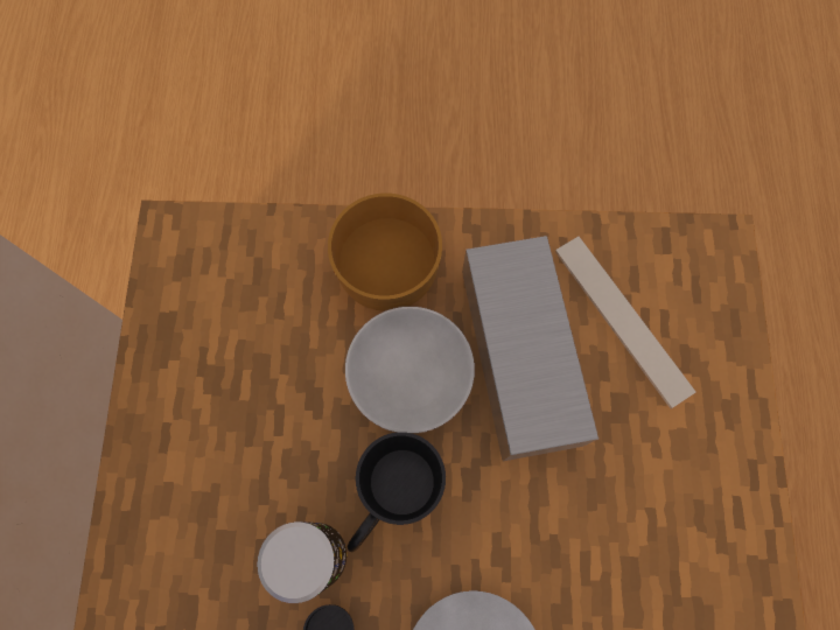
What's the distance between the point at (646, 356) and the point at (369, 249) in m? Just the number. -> 0.337
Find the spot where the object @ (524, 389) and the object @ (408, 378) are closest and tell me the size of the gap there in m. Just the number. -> 0.013
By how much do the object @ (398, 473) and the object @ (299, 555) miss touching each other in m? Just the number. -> 0.005
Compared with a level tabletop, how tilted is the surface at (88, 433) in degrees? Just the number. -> 90
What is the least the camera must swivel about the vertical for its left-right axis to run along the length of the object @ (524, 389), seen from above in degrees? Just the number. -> 80
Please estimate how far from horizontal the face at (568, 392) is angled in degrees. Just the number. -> 0
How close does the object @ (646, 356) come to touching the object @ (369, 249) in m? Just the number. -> 0.137
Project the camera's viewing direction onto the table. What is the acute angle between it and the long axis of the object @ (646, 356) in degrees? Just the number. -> 33
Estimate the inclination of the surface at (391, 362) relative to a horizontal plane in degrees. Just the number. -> 0
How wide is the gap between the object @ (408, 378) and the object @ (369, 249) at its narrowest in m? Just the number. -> 0.007
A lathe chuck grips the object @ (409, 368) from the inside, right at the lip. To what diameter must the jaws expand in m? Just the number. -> 0.131
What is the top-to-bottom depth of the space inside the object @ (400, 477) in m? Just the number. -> 0.070
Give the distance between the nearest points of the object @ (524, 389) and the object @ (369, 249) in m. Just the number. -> 0.025
